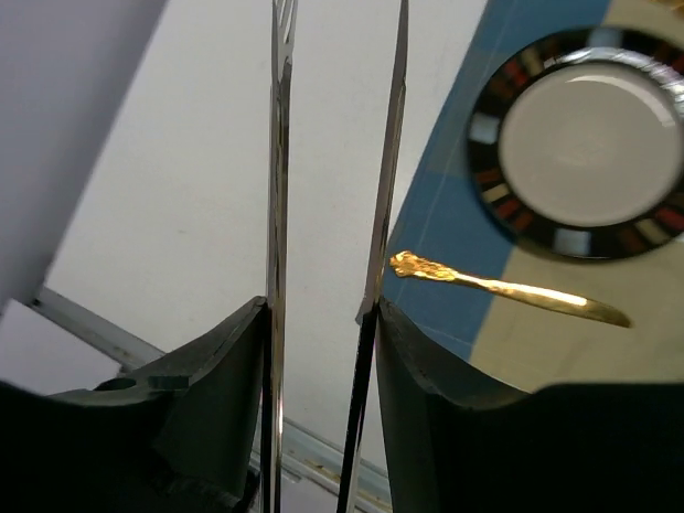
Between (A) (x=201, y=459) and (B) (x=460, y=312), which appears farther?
(B) (x=460, y=312)

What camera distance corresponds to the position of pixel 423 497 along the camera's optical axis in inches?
2.83

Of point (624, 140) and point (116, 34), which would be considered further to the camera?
point (116, 34)

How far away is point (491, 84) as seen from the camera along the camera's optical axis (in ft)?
1.398

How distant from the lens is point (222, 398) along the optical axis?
90 mm

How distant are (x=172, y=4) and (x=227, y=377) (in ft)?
2.041

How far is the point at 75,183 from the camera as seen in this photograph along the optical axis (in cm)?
57.2

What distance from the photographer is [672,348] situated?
1.238 feet

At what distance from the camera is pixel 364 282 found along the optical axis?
1.481 ft

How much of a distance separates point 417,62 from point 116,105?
402 mm

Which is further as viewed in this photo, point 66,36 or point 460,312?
point 66,36

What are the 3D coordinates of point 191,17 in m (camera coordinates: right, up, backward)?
(-0.194, 0.308, -0.553)

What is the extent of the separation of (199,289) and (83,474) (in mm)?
470

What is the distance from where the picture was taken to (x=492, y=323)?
0.416 meters

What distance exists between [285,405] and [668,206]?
410mm

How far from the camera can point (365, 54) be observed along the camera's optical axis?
1.598 feet

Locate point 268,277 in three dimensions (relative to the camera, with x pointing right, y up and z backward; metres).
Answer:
(-0.081, -0.023, -0.475)

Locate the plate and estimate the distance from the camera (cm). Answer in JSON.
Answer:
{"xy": [594, 138], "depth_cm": 40.9}
